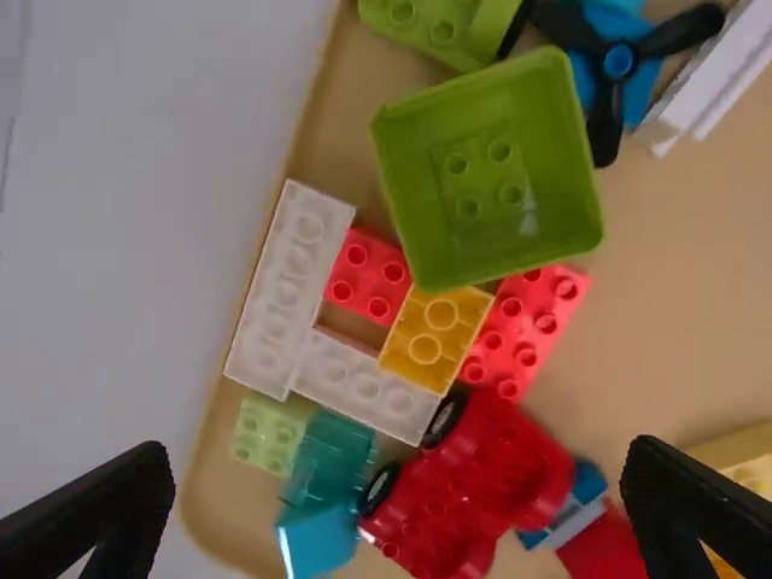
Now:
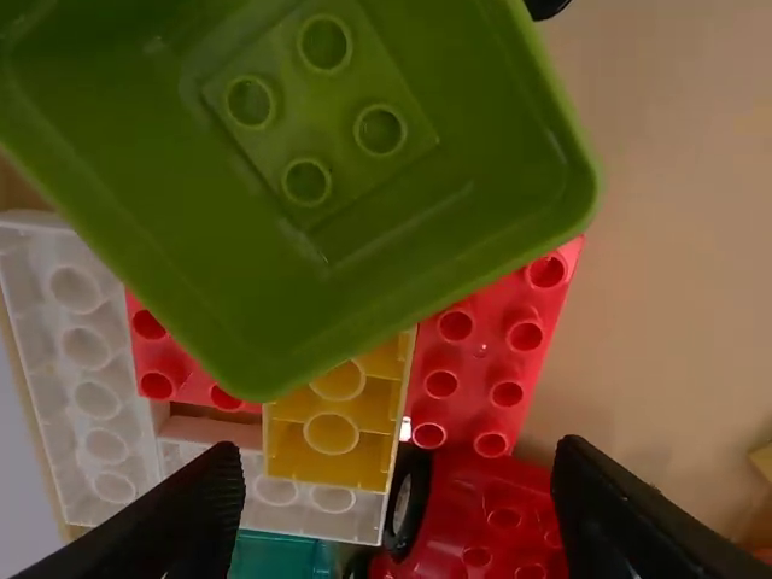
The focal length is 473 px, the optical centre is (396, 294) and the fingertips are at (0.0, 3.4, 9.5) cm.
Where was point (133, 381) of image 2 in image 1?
[310, 292]
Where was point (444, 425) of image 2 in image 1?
[485, 368]
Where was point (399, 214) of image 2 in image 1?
[505, 235]
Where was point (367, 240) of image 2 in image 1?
[485, 243]
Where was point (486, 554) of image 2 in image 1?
[488, 458]
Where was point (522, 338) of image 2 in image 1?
[545, 327]
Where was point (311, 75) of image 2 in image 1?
[487, 159]
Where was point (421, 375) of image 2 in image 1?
[484, 333]
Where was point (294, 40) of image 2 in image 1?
[486, 146]
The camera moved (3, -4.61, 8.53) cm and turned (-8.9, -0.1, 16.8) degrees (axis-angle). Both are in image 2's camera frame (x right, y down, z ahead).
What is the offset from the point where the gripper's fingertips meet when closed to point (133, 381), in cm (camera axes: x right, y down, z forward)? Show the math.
Same point in image 1: (310, 292)
Lens distortion: small
Without the rotation = (310, 292) rotated by (8.9, 0.1, -16.8) degrees = (302, 244)
Shift in x = 302 - 133 = 169 px
Pixels from centre = 302 - 396 = -94 px
Depth = (focal length × move right - pixels from centre × move ahead) / shift = (473 × 3 - (-94) × 8.53) / 169 = (1419 - (-801.82)) / 169 = 2220.82 / 169 = 13.1 cm
Right of the camera = (x - centre x) × depth / focal length = (133 - 396) × 13.1 / 473 = -7.3 cm
Down from the camera = (y - centre y) × depth / focal length = (381 - 294) × 13.1 / 473 = 2.4 cm
From the fingertips = (right, down, depth) - fingertips = (-7.3, 2.4, 13.1) - (0.0, 3.4, 9.5) = (-7.3, -1.0, 3.6) cm
Would the fingertips close on that exact spot? no
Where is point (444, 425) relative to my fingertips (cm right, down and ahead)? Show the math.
Same point in image 1: (485, 368)
Lens distortion: small
Without the rotation = (485, 368) rotated by (8.9, 0.1, -16.8) degrees = (492, 266)
Shift in y = 266 - 425 = -159 px
Pixels from centre = 266 - 294 = -28 px
Depth = (focal length × move down - pixels from centre × move ahead) / shift = (473 × (-4.61) - (-28) × 8.53) / (-159) = (-2180.53 - (-238.84)) / (-159) = -1941.69 / (-159) = 12.2 cm
Right of the camera = (x - centre x) × depth / focal length = (444 - 396) × 12.2 / 473 = 1.2 cm
Down from the camera = (y - centre y) × depth / focal length = (425 - 294) × 12.2 / 473 = 3.4 cm
From the fingertips = (right, down, depth) - fingertips = (1.2, 3.4, 12.2) - (0.0, 3.4, 9.5) = (1.2, 0.0, 2.7) cm
Would the fingertips close on that exact spot? no
